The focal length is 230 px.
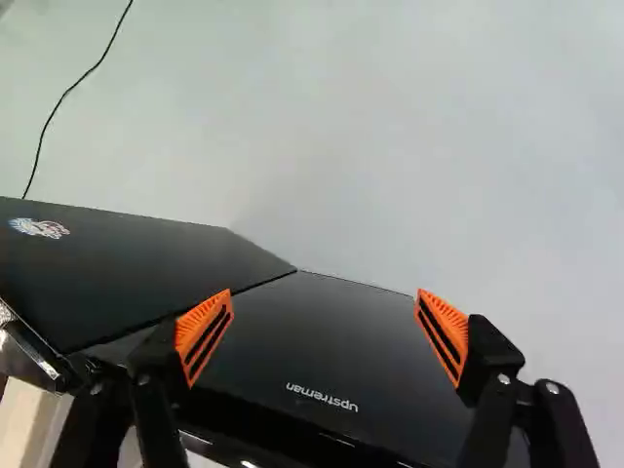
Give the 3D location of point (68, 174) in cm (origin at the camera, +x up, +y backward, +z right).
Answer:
(38.6, -124.4, -139.3)

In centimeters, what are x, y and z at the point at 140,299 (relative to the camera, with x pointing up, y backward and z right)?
(-7.9, -32.5, -25.4)

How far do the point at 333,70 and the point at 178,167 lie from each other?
2.769 ft

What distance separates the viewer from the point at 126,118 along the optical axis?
1187mm

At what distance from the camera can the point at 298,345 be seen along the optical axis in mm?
308

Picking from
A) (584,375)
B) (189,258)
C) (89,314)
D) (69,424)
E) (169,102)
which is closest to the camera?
(69,424)

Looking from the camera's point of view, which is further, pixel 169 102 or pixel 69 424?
pixel 169 102

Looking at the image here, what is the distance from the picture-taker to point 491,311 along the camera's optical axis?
33.75 inches

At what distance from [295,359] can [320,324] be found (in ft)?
0.431

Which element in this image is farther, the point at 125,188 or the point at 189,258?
the point at 125,188

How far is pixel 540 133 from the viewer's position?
0.856 metres

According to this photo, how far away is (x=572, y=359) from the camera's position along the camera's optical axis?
797mm

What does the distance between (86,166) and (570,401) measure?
1.852 meters

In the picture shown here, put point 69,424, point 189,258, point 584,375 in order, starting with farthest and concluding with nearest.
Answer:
1. point 584,375
2. point 189,258
3. point 69,424

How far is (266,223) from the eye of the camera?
103.5 cm

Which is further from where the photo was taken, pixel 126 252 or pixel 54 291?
pixel 126 252

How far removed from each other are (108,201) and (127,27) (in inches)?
37.28

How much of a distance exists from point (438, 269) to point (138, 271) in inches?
35.98

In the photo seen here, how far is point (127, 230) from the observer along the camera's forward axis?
508 millimetres

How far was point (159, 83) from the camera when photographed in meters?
1.154

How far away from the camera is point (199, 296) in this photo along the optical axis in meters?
0.406

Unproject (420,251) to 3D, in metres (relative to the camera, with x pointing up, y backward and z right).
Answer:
(-0.028, -0.912, 0.389)

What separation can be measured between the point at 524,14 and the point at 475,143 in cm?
56.0
